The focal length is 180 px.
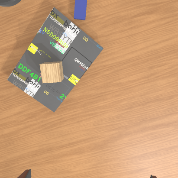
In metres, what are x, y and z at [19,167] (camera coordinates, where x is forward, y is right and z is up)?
(0.439, -0.178, -0.201)

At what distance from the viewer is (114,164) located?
43.4cm

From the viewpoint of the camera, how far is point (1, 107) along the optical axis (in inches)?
15.72

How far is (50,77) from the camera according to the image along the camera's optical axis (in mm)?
327

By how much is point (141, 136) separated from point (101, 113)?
0.11m

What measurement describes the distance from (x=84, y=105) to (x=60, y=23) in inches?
6.89

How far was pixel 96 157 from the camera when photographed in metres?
0.43

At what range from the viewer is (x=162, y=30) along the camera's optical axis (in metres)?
0.35

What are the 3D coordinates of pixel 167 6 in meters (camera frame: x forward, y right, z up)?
(0.344, 0.151, 0.158)

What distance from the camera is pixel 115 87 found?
38.5cm

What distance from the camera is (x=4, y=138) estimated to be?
0.42m

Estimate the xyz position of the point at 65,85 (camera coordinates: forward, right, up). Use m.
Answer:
(0.366, -0.049, 0.006)

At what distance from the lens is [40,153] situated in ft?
1.41

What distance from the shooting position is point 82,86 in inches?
15.16
